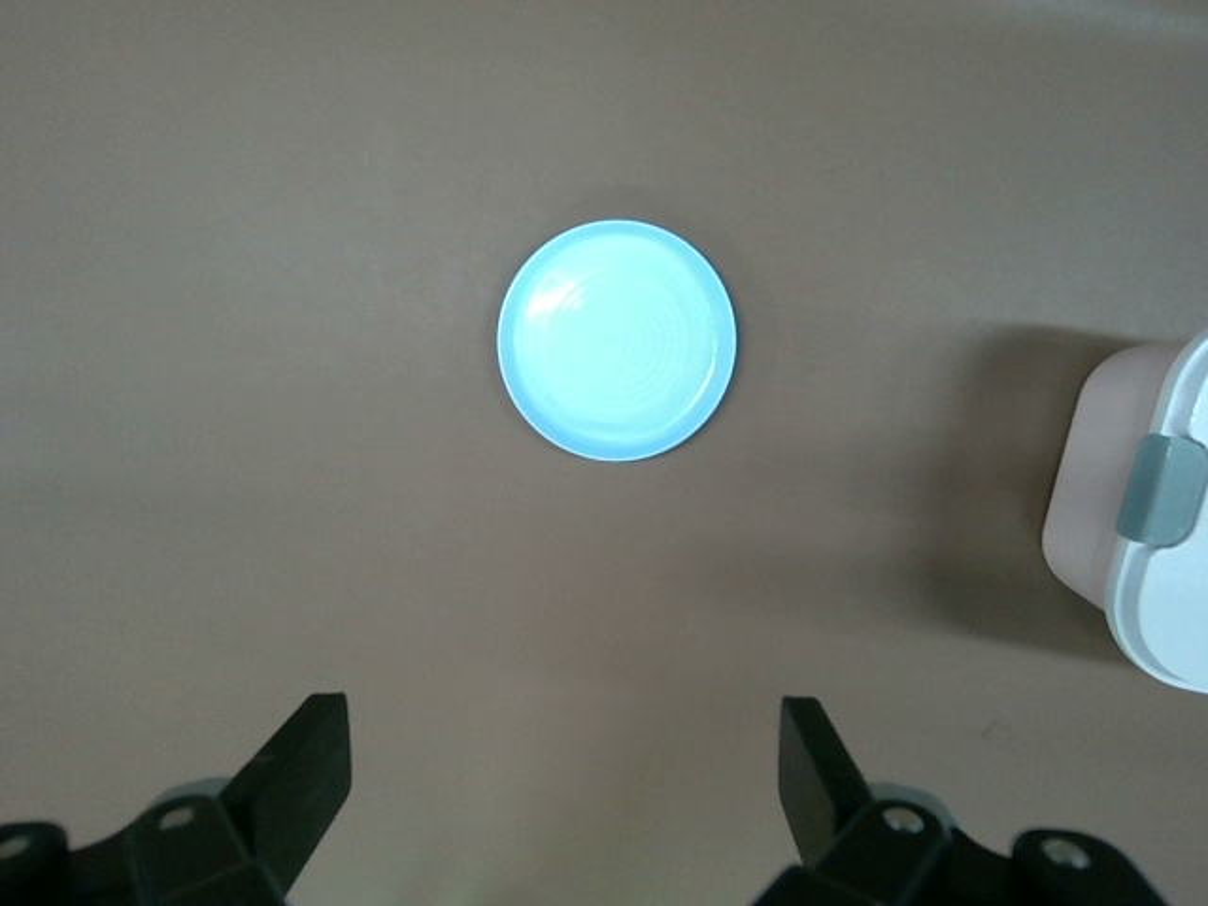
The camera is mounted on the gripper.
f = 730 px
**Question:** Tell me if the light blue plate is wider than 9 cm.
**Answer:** yes

